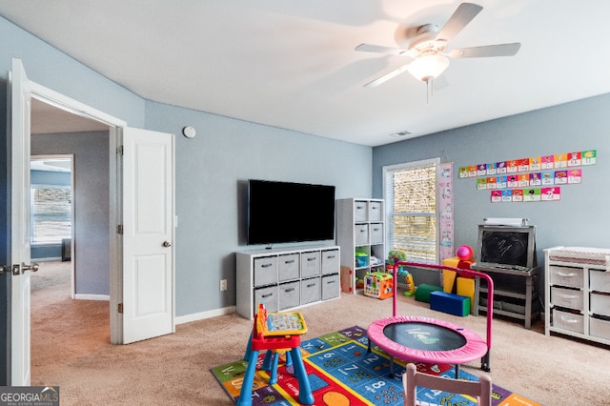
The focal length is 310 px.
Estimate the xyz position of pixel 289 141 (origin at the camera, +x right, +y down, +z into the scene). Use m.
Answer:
(-0.23, -0.91, 4.54)

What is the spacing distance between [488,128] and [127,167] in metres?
4.38

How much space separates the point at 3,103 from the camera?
6.11 feet

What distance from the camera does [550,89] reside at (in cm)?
306

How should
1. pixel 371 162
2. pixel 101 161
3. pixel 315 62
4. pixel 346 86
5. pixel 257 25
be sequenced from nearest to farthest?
1. pixel 257 25
2. pixel 315 62
3. pixel 346 86
4. pixel 101 161
5. pixel 371 162

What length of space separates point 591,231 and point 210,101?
4.35 metres

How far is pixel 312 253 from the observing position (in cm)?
420

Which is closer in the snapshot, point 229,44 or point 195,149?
point 229,44

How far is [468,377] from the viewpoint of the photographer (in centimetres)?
232

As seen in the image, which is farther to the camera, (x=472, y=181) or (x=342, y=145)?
(x=342, y=145)

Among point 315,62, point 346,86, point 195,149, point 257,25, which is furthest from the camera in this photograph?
point 195,149

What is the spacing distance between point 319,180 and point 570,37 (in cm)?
329

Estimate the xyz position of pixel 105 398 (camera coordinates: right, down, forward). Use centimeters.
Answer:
(-136, 133, 210)

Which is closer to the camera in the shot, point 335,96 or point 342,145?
point 335,96

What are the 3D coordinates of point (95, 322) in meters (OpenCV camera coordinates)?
(-2.45, 1.40, 3.61)

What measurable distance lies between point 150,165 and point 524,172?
4.32 metres

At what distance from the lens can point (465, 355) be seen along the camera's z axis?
218 centimetres

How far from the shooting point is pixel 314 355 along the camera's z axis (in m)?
2.67

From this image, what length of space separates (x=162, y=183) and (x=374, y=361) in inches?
103

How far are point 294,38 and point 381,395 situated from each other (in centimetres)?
255

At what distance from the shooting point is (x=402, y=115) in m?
3.91

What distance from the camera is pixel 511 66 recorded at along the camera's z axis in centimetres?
258

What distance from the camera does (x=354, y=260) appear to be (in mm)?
4754
